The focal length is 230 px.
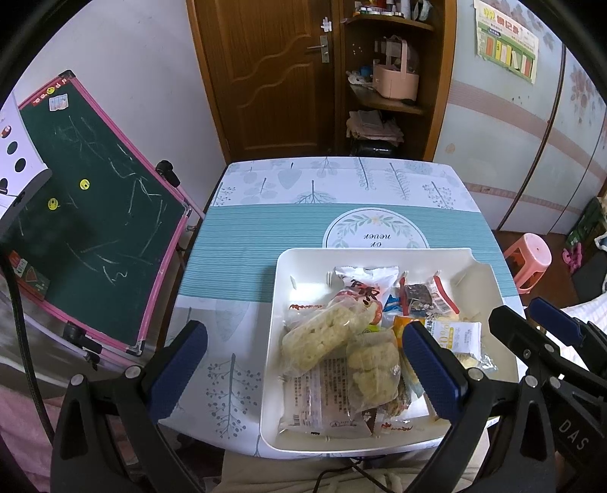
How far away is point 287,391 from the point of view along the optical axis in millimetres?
244

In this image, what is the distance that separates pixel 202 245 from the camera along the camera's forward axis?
441 mm

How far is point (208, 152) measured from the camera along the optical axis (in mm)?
1379

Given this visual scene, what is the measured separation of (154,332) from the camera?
34.11 inches

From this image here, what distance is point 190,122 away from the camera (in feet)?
3.610

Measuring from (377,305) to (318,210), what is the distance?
25.4 centimetres

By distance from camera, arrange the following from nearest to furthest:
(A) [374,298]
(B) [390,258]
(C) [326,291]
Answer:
(A) [374,298] < (B) [390,258] < (C) [326,291]

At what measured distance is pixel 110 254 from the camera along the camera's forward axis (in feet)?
1.410

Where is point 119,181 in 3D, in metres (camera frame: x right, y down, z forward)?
(-0.494, -0.206, 0.463)

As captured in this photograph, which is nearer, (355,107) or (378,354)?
(378,354)

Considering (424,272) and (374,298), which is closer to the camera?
(374,298)

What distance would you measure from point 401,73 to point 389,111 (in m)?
0.460

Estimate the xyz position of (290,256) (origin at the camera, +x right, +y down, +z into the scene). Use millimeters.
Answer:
(-15, 0, 311)

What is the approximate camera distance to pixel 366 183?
517mm

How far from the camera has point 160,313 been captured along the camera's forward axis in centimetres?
93.5

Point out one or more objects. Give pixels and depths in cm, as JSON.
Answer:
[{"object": "white tray", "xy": [379, 258], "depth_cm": 31.1}, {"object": "counter", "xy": [242, 243], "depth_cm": 43.4}]

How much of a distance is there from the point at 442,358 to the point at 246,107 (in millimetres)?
1688

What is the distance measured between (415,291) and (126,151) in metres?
0.777
